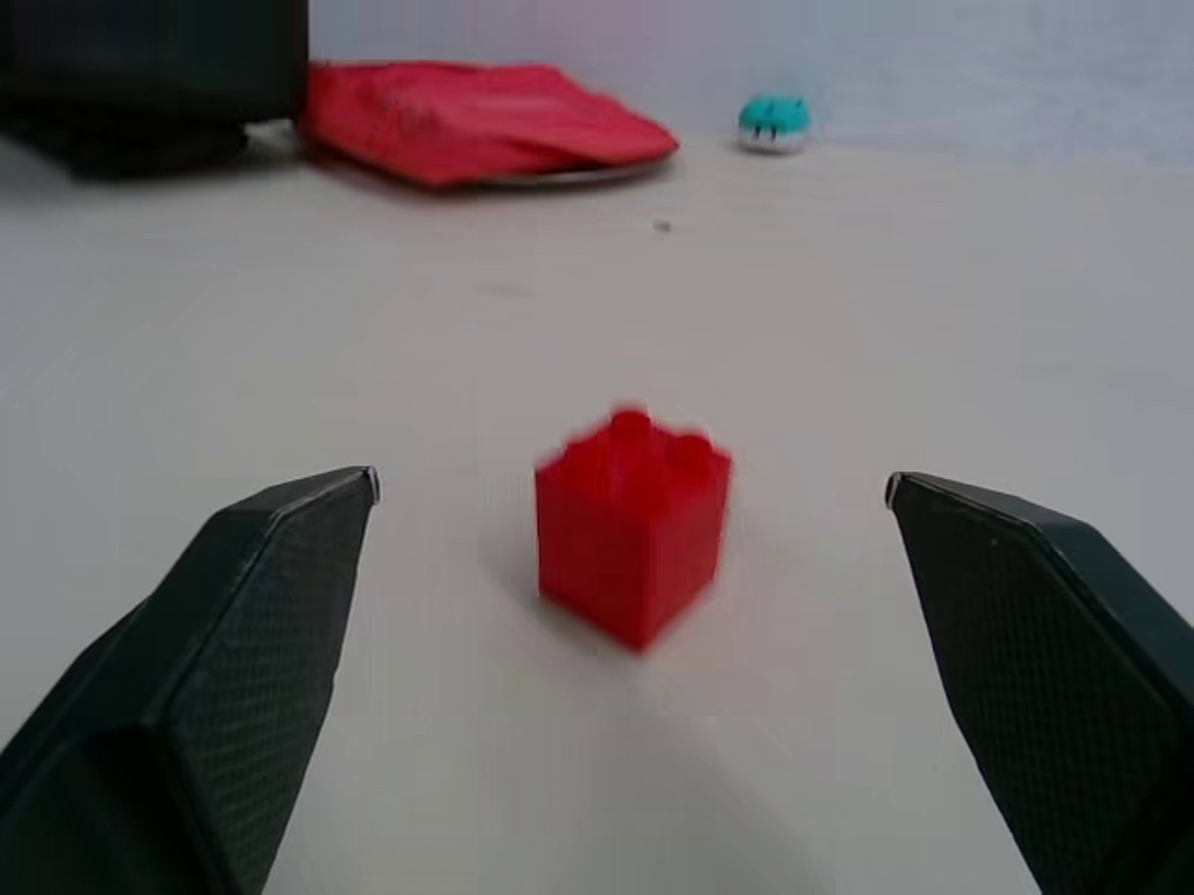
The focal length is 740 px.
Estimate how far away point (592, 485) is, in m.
0.158
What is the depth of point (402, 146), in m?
0.494
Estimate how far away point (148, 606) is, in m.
0.063
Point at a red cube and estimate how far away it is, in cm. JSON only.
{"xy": [631, 523], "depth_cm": 15.1}
